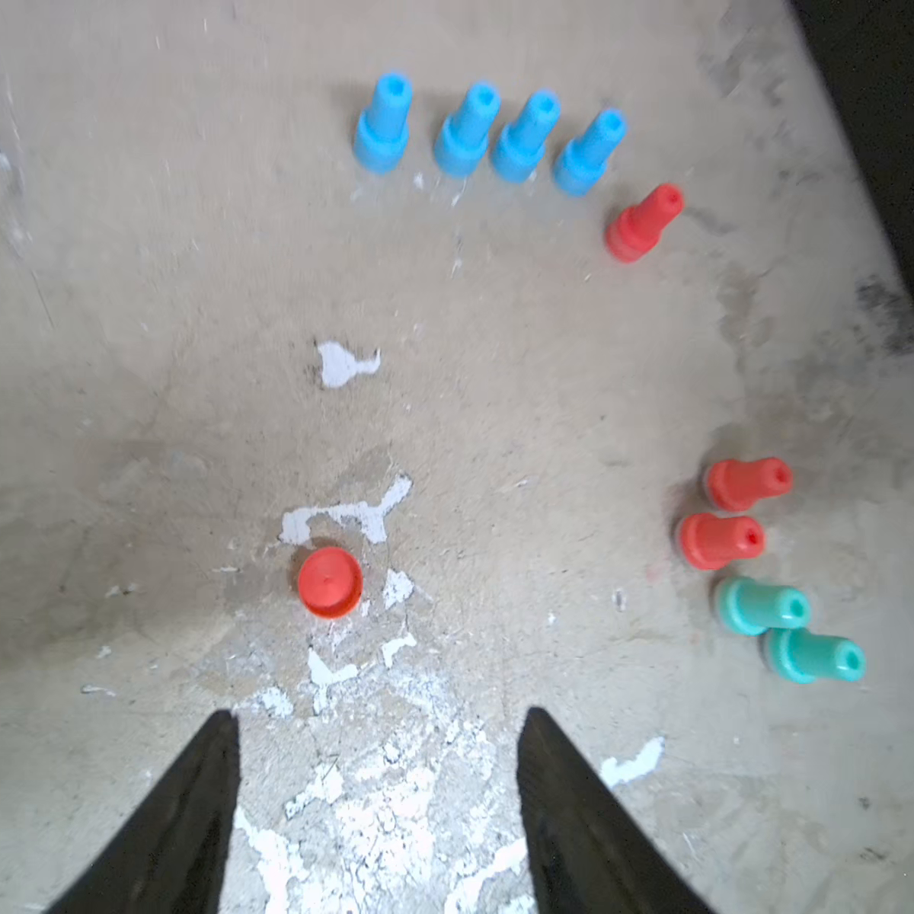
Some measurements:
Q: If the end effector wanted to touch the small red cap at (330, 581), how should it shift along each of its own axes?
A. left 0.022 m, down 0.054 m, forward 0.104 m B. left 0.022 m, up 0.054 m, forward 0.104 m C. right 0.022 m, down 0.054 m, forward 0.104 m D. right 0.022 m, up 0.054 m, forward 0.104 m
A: A.
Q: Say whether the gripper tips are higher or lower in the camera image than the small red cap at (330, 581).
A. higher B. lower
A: B.
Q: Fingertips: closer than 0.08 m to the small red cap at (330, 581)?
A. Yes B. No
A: B.
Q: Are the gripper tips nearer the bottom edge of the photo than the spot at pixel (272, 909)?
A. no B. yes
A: A.
